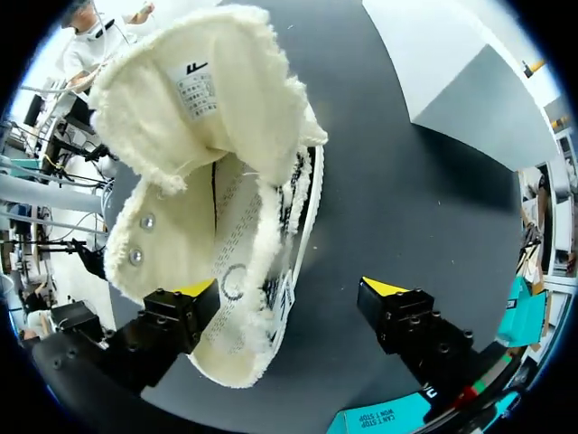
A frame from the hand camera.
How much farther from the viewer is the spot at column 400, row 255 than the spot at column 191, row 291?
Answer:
69 mm
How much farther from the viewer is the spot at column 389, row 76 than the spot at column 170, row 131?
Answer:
101 mm
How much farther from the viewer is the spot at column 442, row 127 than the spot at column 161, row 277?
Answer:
61 mm
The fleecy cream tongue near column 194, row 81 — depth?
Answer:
57 mm
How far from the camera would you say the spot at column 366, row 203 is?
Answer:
156 mm
